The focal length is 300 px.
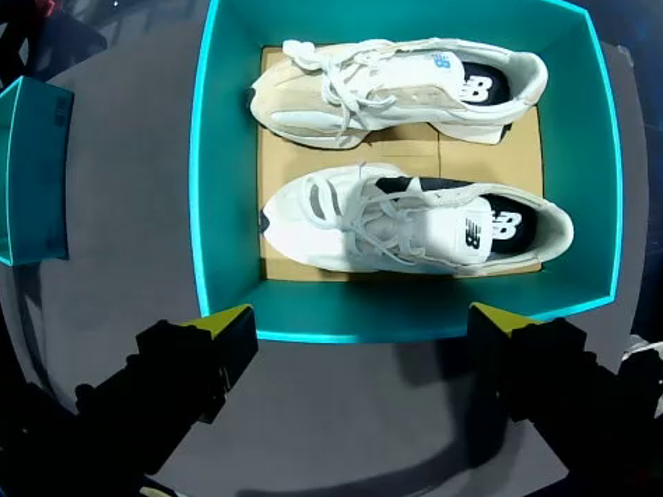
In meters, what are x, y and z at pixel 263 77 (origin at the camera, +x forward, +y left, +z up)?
(0.246, 0.069, 0.160)

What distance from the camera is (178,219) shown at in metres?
0.354

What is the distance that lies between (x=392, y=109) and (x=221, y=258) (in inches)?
7.49

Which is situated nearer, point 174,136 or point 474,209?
point 474,209

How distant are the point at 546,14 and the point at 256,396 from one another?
1.940 feet

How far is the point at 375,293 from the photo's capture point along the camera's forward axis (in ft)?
0.964

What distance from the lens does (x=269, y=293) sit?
30.1cm

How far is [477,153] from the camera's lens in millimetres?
302

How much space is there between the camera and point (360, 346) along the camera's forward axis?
0.359 meters

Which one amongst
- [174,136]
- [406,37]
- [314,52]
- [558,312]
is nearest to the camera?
[558,312]

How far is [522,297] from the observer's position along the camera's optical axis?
0.770 ft

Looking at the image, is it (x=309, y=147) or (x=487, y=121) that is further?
(x=309, y=147)

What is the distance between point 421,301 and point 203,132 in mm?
236

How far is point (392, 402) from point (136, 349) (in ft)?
1.347

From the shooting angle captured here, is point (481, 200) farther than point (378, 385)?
No

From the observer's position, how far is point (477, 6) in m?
0.184

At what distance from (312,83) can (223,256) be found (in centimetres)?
16.9

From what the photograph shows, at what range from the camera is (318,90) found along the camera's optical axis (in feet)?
0.751

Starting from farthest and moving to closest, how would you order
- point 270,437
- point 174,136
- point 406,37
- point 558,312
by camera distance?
1. point 270,437
2. point 174,136
3. point 406,37
4. point 558,312

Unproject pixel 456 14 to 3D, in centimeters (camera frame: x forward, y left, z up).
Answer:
(20.5, -12.0, 22.8)

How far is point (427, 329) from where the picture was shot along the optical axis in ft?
0.675

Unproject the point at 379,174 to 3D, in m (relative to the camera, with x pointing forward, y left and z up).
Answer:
(0.256, -0.043, 0.066)

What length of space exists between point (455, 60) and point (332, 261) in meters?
0.209
